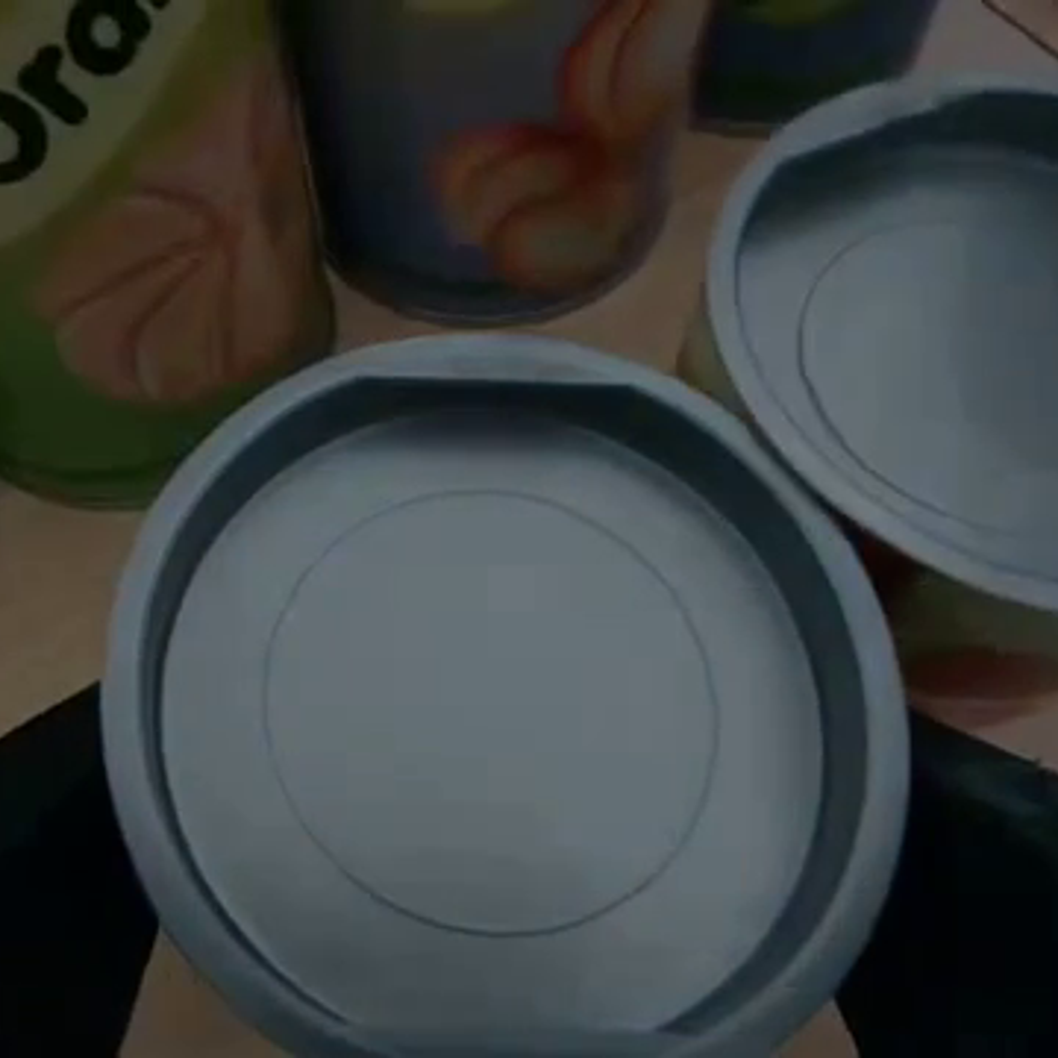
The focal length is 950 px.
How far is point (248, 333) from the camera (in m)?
0.13
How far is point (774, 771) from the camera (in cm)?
7.7
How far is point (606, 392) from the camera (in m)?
0.08
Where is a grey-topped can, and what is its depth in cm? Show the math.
Position in the image: (506, 739)
Endpoints: (104, 696), (900, 696)
Size in the image = 900 - 104 = 796 px
Actual size: about 6.2 cm
Depth = focal length * actual size / size in the image = 950 * 6.2 / 796 = 7.4 cm
